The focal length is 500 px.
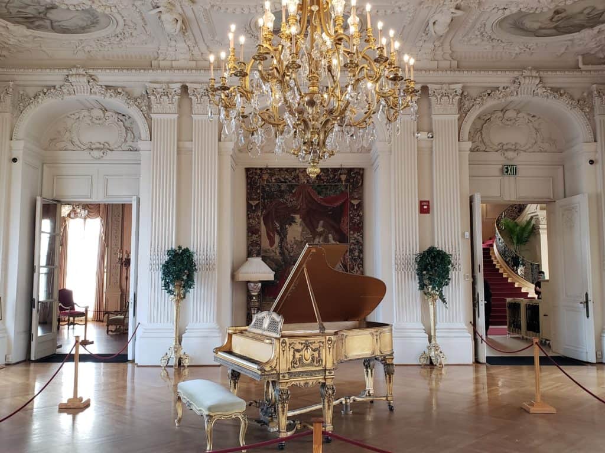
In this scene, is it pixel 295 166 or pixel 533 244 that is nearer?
pixel 295 166

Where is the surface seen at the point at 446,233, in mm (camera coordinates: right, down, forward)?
(2213, 104, 7617)

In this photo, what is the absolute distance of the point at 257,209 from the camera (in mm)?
8742

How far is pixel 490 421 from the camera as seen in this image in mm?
4512

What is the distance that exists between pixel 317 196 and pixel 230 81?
8.01 feet

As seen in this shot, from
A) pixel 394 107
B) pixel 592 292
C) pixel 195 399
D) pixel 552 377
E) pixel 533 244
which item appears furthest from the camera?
pixel 533 244

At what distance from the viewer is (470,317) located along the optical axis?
304 inches

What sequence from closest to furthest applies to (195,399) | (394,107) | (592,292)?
(195,399) → (394,107) → (592,292)

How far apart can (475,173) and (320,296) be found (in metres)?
4.80

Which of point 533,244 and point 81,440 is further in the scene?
point 533,244

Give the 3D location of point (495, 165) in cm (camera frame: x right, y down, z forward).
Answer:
(325, -103, 838)

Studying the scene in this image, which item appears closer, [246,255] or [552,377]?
[552,377]

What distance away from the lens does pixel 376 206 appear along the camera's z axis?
8219mm

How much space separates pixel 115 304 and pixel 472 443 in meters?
12.3

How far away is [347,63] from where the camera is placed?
4449 mm

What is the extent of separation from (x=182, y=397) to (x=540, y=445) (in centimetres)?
291

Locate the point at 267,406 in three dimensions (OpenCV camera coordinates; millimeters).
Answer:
(-308, 1601, 4426)

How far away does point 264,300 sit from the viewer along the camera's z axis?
8.57 metres

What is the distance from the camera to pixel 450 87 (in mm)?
7801

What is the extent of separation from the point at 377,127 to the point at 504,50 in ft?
7.60

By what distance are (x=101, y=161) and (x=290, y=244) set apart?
3.49 metres

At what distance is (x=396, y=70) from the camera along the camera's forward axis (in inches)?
177

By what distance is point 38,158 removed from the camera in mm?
8180
